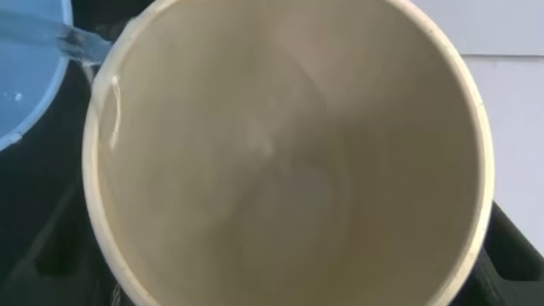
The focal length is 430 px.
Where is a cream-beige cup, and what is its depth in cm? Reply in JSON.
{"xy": [290, 162], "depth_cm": 12.2}
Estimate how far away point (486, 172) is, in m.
0.075
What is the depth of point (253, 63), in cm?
10.8
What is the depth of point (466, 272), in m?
0.071
